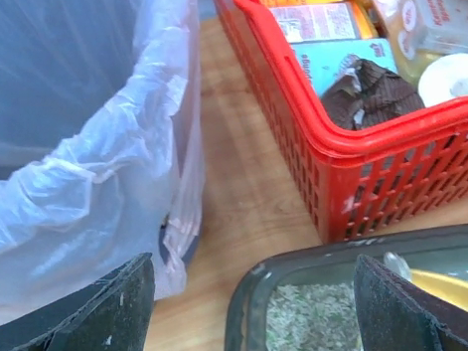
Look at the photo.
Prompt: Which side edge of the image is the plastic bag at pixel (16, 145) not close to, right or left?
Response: Right

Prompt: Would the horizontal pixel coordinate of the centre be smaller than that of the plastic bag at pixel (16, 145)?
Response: No

